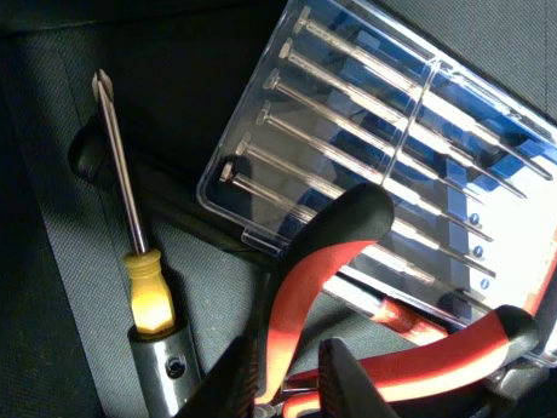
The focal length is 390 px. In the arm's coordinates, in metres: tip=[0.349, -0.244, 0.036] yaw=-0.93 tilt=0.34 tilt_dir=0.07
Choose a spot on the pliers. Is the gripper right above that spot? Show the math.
Pliers: at (415, 373)
Spot straight below the gripper: (266, 298)
Offset right in the picture ≈ 0.033 m
Offset up in the picture ≈ -0.006 m
Picture right, in the arm's axes = (cos(yaw), sin(yaw)) = (cos(-0.93), sin(-0.93)) = (0.598, -0.802)
Picture up, in the arm's axes = (-sin(yaw), cos(yaw)) = (0.802, 0.598)
Move = offset right · picture right + offset up · picture up = 0.033 · (0.598, -0.802) + (-0.006) · (0.802, 0.598) = (0.015, -0.030) m
Target = tip + move = (0.349, -0.244) + (0.015, -0.030) = (0.364, -0.274) m
Distance to move = √(0.015² + (-0.030)²) = 0.034 m
Lined up (within 0.02 m)? 0.034 ≥ 0.02, so no
